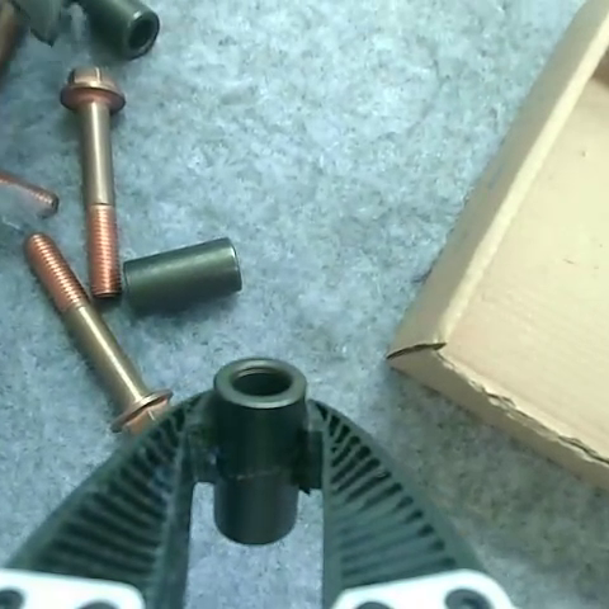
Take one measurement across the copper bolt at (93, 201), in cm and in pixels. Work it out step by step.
Actual size ≈ 7.3 cm
Endpoints: (93, 67), (93, 294)
Apparent size = 294 − 67 = 227 px
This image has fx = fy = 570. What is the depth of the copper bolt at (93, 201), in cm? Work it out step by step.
Distance = focal length × actual size ÷ apparent size = 570 × 7.3 ÷ 227 = 18.3 cm
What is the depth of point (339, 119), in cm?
20.3
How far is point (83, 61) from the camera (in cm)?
20.0
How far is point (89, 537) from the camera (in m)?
0.083
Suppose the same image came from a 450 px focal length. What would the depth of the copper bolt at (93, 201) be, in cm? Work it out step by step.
Distance = focal length × actual size ÷ apparent size = 450 × 7.3 ÷ 227 = 14.5 cm
